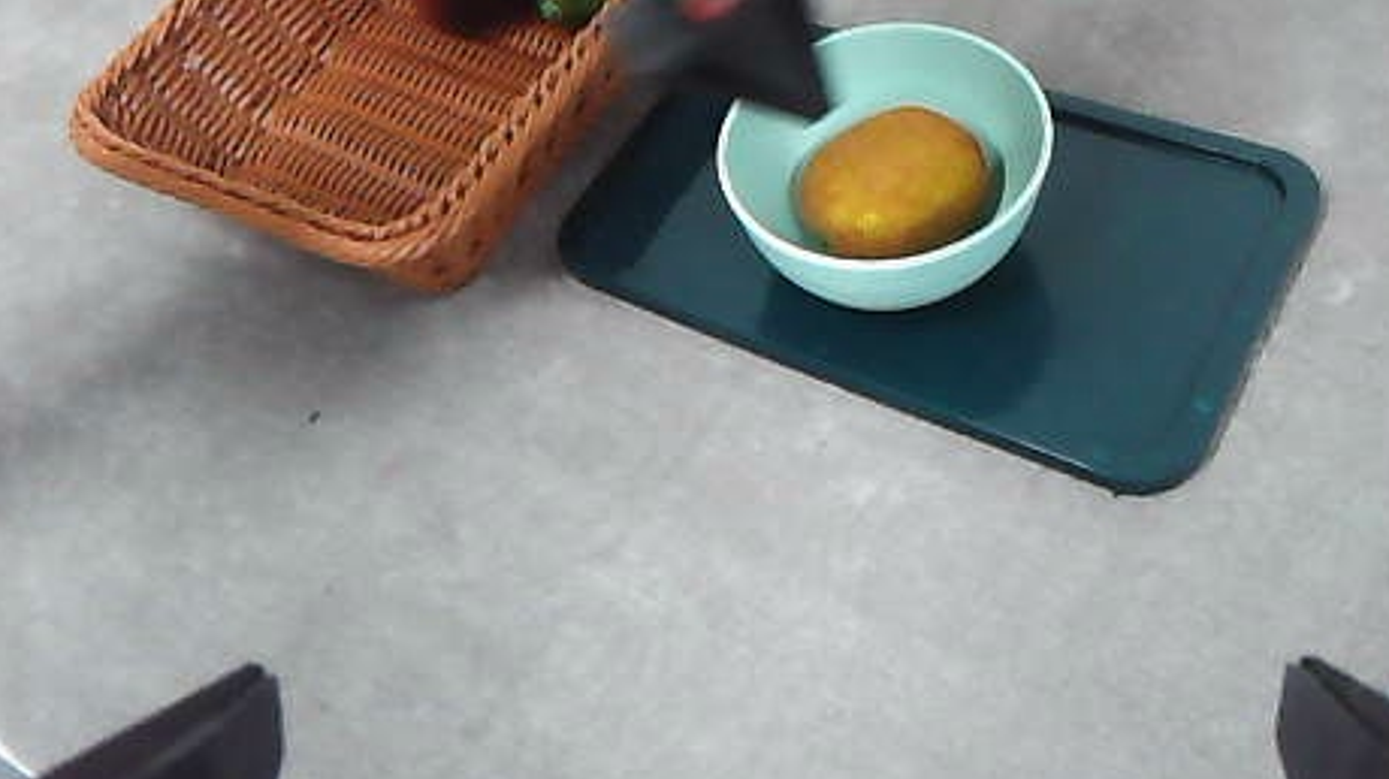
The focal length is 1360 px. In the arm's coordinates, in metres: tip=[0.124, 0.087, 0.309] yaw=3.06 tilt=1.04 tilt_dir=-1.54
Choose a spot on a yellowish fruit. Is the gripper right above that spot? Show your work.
Yellowish fruit: pixel (898, 182)
Going straight down, the gripper lands: below the picture
Offset right in the picture ≈ -0.002 m
Offset up in the picture ≈ 0.303 m
Picture right, in the arm's axes = (cos(yaw), sin(yaw)) = (cos(3.06), sin(3.06)) = (-0.997, 0.082)
Picture up, in the arm's axes = (-sin(yaw), cos(yaw)) = (-0.082, -0.997)
Move = offset right × picture right + offset up × picture up = -0.002 × (-0.997, 0.082) + 0.303 × (-0.082, -0.997) = (-0.023, -0.302) m
Goal = tip + move = (0.124, 0.087) + (-0.023, -0.302) = (0.101, -0.215) m
Distance to move = √((-0.023)² + (-0.302)²) = 0.303 m
Lined up (within 0.02 m)? 0.303 ≥ 0.02, so no
